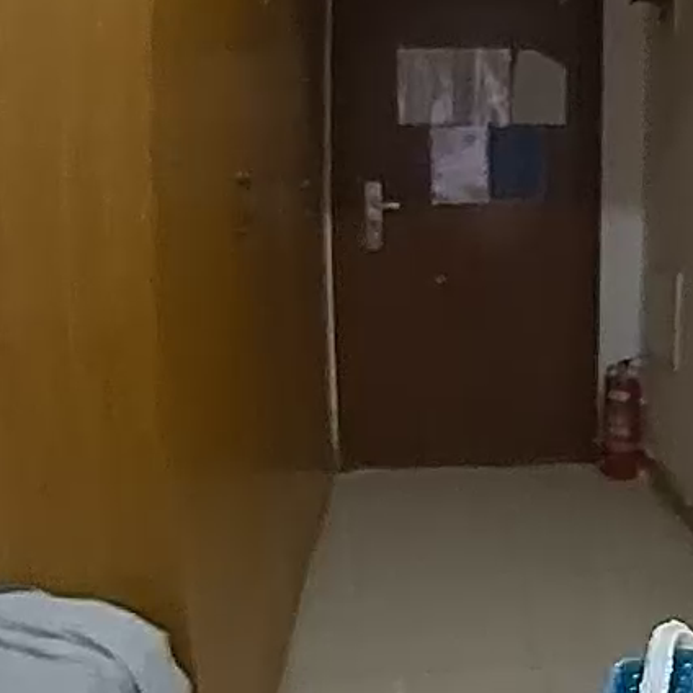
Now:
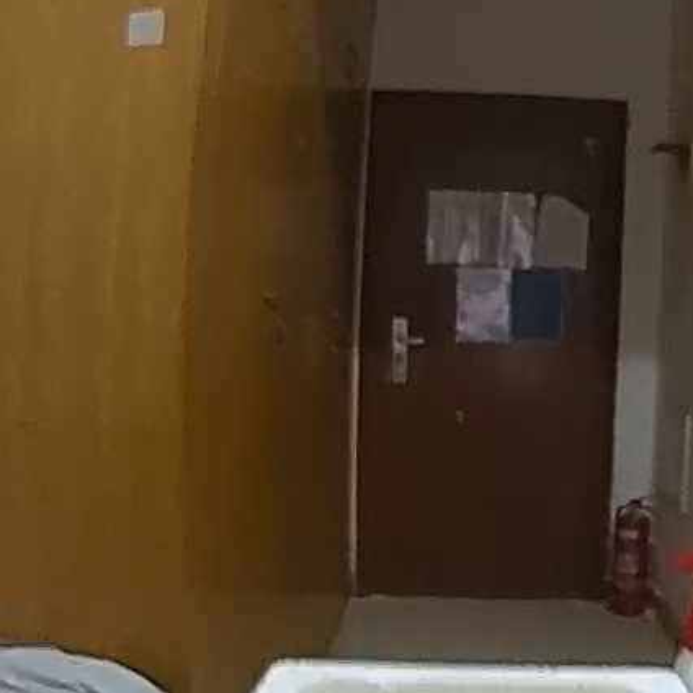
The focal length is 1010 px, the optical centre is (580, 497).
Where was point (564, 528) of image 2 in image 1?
[551, 391]
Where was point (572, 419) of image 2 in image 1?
[556, 277]
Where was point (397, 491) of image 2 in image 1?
[378, 360]
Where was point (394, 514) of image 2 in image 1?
[376, 383]
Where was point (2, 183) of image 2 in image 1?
out of view
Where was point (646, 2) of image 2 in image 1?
out of view
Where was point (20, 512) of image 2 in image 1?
out of view
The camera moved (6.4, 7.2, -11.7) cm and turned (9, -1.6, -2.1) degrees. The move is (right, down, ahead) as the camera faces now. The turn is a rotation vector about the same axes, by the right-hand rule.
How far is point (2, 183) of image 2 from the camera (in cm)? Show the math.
Match in image 1: out of view, so can't triangulate
Depth ≈ 131.5 cm
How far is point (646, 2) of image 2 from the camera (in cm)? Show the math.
Match in image 1: out of view, so can't triangulate
Depth ≈ 381.1 cm
